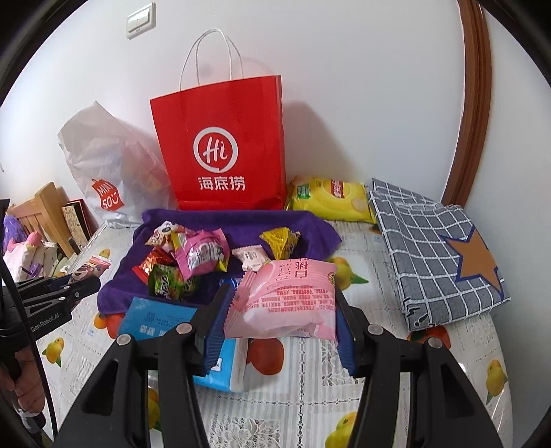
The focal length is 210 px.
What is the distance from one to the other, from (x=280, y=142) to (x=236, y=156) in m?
0.079

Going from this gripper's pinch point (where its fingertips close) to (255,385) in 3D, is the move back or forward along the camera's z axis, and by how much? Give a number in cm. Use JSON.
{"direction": "forward", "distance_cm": 6.9}

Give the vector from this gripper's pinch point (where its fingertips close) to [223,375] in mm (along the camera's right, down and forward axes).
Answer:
(-54, 96, 32)

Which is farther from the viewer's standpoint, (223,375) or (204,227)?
(204,227)

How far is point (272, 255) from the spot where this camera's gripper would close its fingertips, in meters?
0.215

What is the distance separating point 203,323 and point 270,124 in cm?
29.3

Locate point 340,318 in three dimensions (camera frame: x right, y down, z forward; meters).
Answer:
(0.026, 0.037, 0.086)

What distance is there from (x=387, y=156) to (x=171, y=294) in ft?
1.695

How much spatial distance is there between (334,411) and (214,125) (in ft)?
1.405

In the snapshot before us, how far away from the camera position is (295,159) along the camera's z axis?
1.513 feet

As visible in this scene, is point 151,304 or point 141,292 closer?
point 151,304

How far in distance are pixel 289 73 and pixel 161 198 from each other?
38.0cm

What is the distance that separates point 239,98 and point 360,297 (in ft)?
1.128

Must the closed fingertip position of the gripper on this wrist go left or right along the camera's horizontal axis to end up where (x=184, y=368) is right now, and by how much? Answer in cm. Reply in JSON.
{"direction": "left", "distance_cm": 3.2}

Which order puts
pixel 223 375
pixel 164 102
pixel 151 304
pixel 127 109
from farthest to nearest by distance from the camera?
pixel 127 109
pixel 164 102
pixel 151 304
pixel 223 375

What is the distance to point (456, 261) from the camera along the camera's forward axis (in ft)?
0.960

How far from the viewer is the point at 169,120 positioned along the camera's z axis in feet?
0.958

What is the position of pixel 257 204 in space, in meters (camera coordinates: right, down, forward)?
(-0.042, -0.056, 0.390)

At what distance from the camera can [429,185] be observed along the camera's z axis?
46.2 centimetres

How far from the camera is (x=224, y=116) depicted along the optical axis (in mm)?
288

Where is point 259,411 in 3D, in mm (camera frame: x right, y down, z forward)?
(-23, 195, 173)

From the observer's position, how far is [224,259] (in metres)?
0.316

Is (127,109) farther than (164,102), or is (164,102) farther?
(127,109)

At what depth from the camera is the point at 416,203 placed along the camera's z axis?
1.402 feet

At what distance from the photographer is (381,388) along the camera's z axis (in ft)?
0.146

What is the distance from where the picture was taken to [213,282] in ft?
0.992

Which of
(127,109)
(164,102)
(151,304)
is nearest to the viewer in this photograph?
(151,304)
